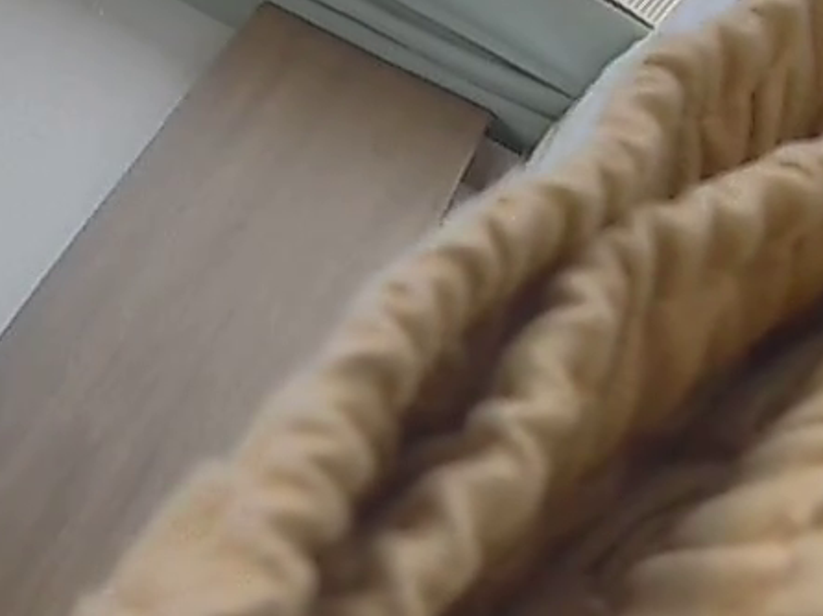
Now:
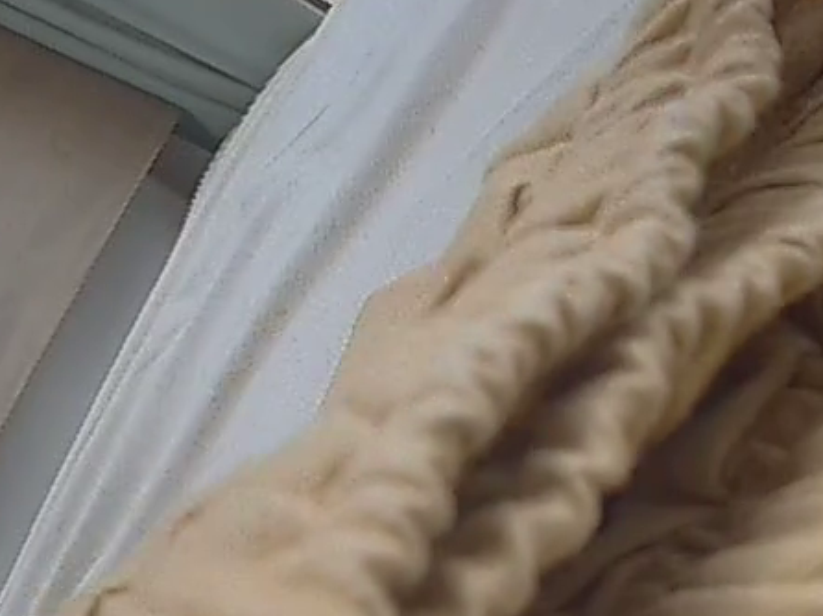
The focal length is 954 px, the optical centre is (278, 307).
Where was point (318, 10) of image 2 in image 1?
[638, 20]
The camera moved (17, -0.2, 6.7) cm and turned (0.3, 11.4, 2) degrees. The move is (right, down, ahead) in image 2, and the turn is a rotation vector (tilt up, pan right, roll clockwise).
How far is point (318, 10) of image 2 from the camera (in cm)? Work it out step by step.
In image 1: (638, 20)
Lens distortion: too large to triangulate
Depth ~ 121.3 cm
